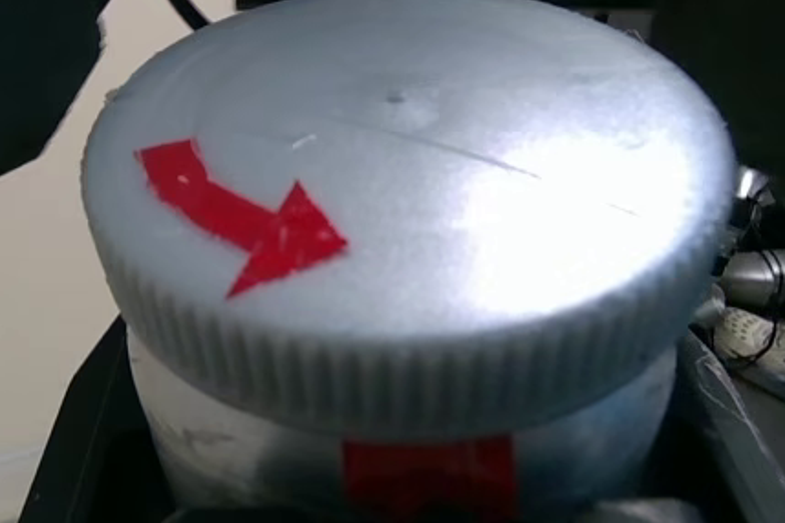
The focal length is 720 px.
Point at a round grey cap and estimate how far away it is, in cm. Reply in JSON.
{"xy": [397, 214], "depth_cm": 6.1}
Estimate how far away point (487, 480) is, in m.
0.062
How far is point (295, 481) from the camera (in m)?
0.065
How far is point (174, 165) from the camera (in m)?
0.068
